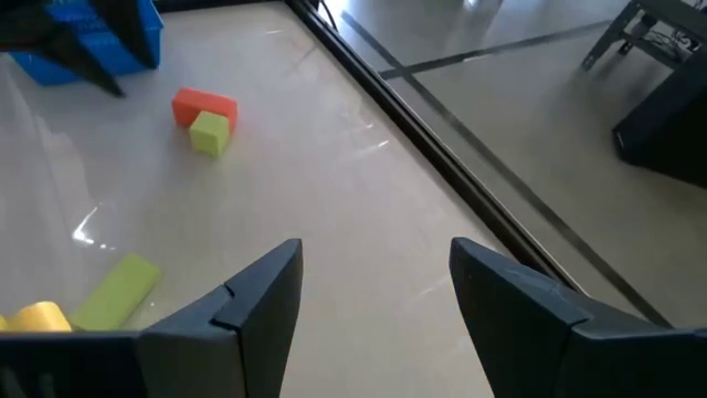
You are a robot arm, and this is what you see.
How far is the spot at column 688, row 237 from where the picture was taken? 1621 mm
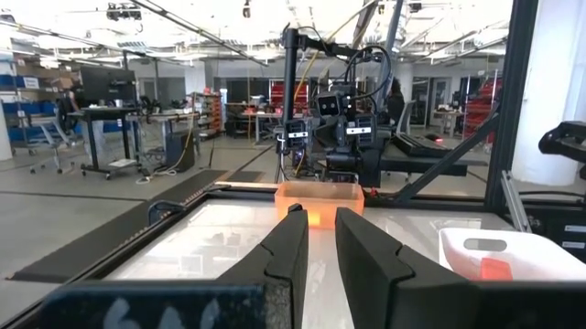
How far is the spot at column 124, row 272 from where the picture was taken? 390 mm
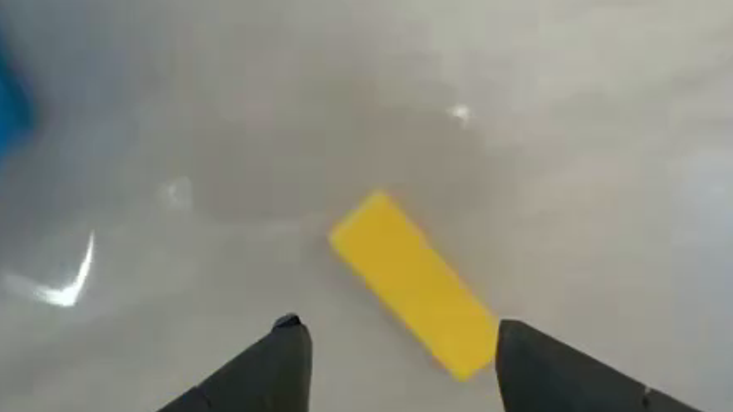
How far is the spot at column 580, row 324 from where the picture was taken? 212 mm
